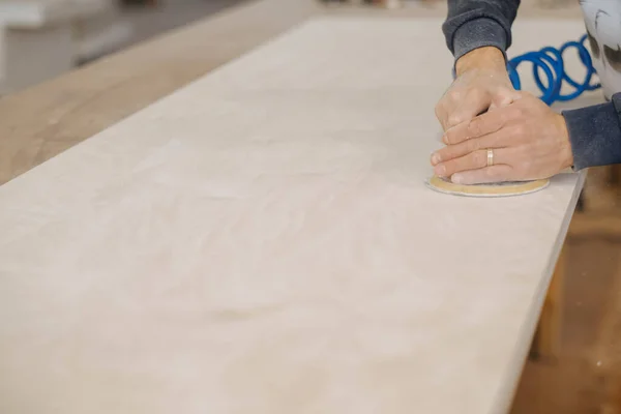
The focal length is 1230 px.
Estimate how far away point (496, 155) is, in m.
1.530
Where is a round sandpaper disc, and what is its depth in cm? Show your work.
Pixel: (486, 187)
Edges: (426, 183), (544, 187)
Size in the image = √((544 − 426)² + (187 − 183)²) = 118 px
Actual size ≈ 14.7 cm
Depth = focal length × actual size / size in the image = 1230 × 14.7 / 118 = 153.2 cm
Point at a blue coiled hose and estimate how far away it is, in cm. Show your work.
Pixel: (555, 71)
Edges: (508, 70), (595, 72)
Size in the image = √((595 − 508)² + (72 − 70)²) = 87 px
Actual size ≈ 13.3 cm
Depth = focal length × actual size / size in the image = 1230 × 13.3 / 87 = 188.0 cm
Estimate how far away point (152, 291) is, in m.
1.312
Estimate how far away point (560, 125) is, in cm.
154.6
